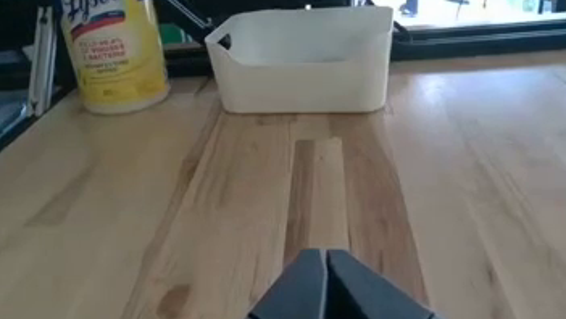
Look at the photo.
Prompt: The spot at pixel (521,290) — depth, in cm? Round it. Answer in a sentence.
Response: From where the picture was taken, the spot at pixel (521,290) is about 30 cm away.

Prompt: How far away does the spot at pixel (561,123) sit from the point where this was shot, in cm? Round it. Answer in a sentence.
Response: The spot at pixel (561,123) lies at roughly 49 cm from the camera.

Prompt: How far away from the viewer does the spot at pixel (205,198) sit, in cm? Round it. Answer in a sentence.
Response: The spot at pixel (205,198) sits 43 cm from the camera.

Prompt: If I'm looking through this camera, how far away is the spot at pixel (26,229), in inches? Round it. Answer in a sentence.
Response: The spot at pixel (26,229) has a depth from the camera of 16 in.

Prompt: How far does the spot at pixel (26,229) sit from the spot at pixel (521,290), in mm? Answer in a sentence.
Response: A straight line from the spot at pixel (521,290) to the spot at pixel (26,229) would be 363 mm long.

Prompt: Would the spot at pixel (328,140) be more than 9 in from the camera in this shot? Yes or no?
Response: Yes.

